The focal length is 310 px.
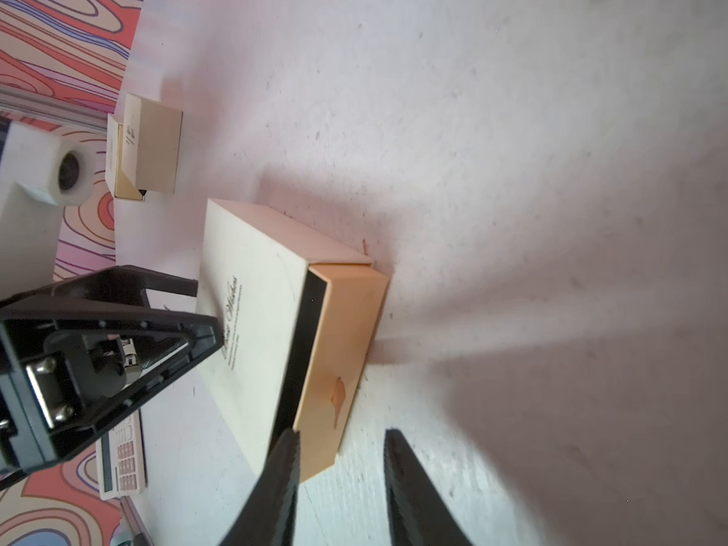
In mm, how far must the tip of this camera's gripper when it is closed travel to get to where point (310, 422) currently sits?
29

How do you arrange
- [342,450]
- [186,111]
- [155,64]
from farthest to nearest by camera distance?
1. [155,64]
2. [186,111]
3. [342,450]

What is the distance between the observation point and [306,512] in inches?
6.35

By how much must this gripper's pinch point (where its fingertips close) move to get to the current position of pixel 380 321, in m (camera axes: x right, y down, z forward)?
(0.013, -0.032, 0.031)

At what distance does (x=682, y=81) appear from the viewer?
0.07 m

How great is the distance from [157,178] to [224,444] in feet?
0.82

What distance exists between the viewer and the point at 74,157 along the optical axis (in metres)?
0.15

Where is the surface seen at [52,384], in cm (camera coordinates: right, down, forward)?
(-13.8, 4.6, 12.4)

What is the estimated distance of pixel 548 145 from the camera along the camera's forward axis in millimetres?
84

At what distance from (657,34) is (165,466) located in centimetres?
48.3

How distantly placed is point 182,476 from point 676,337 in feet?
1.27

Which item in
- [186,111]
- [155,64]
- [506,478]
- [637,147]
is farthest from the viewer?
[155,64]

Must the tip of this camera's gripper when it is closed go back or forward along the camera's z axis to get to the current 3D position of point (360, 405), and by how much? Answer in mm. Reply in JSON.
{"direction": "forward", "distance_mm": 40}

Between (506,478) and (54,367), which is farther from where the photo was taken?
(54,367)

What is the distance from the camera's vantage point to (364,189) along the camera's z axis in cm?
12.7

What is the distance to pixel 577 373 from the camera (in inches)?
3.24

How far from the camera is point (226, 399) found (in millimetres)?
152

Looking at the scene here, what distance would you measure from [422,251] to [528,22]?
0.07 meters

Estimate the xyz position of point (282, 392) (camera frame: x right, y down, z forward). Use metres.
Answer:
(-0.033, 0.044, 0.120)

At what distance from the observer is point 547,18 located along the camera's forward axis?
0.275ft

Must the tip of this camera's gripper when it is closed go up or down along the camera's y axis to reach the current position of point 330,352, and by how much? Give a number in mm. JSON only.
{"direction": "up", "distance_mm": 23}

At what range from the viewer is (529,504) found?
3.57 inches

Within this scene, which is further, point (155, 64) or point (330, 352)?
point (155, 64)

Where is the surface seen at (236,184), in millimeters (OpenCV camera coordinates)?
(-89, -57, 204)

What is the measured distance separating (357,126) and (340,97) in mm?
19
